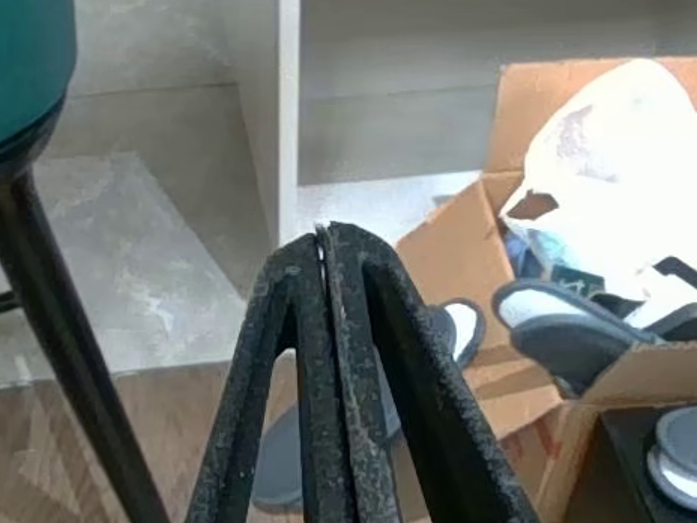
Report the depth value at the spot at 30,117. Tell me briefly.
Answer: Roughly 49.6 cm from the viewpoint.
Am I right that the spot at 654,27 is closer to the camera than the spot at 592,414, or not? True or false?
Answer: false
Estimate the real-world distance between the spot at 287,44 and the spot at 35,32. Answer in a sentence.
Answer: They're about 45.2 cm apart.
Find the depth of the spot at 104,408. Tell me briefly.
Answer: About 68.6 cm.
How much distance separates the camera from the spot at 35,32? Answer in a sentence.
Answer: Its depth is about 46.3 cm.
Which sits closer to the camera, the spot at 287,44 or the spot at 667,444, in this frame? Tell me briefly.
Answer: The spot at 667,444, I think.
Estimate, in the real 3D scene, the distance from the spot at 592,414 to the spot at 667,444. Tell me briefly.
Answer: About 9.5 cm, straight-line.
